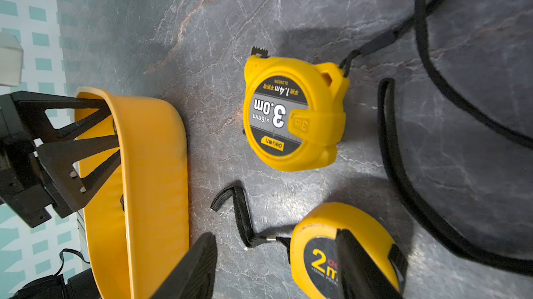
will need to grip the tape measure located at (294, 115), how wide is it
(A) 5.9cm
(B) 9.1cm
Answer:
A
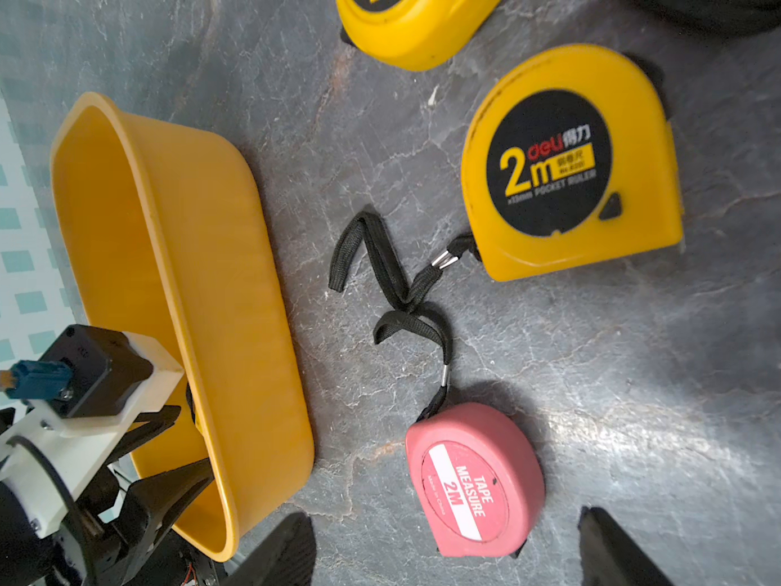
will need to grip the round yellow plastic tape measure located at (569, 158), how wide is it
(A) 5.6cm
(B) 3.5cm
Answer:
A
